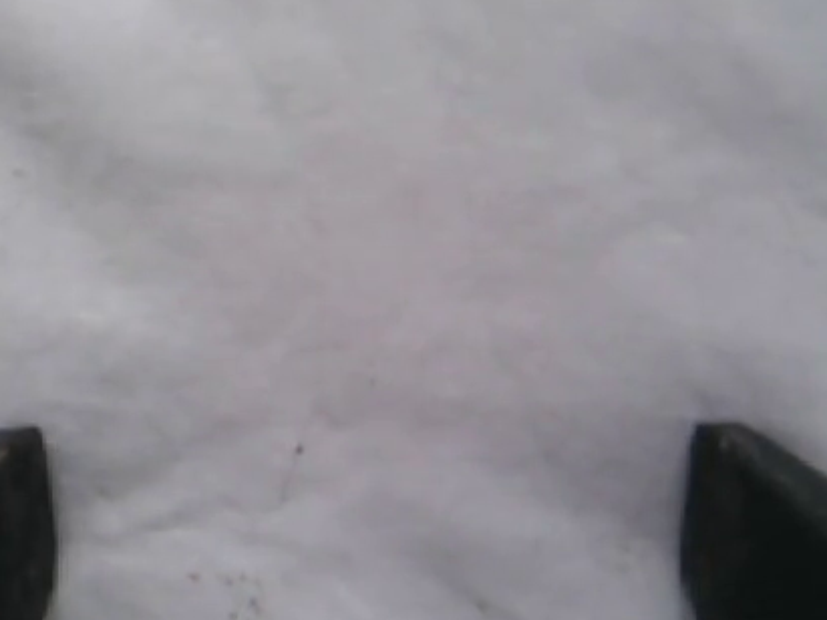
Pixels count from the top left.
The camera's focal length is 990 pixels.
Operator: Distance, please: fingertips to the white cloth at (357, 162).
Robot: 4.0 cm
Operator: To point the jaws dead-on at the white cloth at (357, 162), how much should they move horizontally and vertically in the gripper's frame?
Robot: left 0.2 cm, then up 3.9 cm
